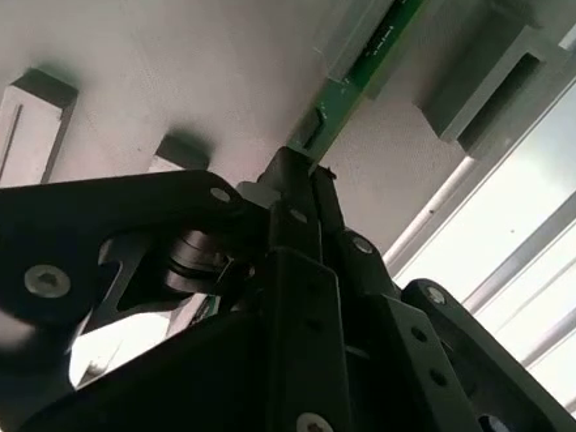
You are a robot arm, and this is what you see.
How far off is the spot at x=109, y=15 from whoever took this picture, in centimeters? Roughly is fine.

15cm

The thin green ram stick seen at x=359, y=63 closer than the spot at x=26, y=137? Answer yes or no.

yes

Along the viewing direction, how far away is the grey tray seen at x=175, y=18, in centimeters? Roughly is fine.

15cm

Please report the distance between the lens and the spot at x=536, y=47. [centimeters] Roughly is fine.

13cm

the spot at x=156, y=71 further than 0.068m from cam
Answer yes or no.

yes

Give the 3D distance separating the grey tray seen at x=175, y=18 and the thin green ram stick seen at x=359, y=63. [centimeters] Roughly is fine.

5cm

